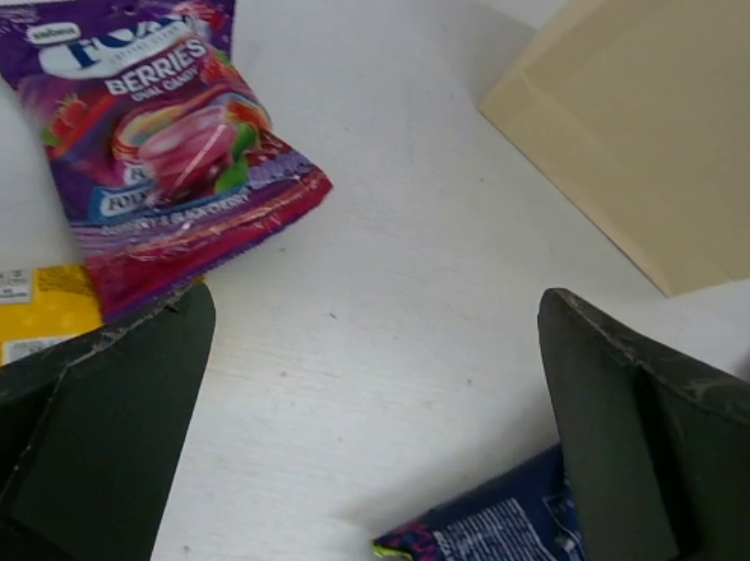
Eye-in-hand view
Query: Does the end effector have to travel left to line up with the paper bag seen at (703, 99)?
Result: nope
Query: Does the TCP fall short of the paper bag after 45 centimeters along its heading?
Result: nope
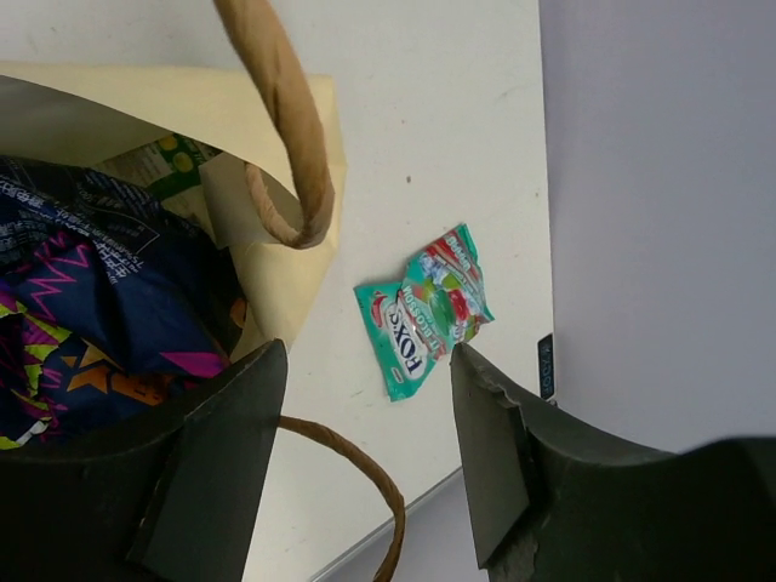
Query: Does the end effector have to travel left to line up with the green-teal packet?
Result: nope
Query: Does the TCP fall short of the green-teal packet after 50 centimeters along its heading?
Result: nope
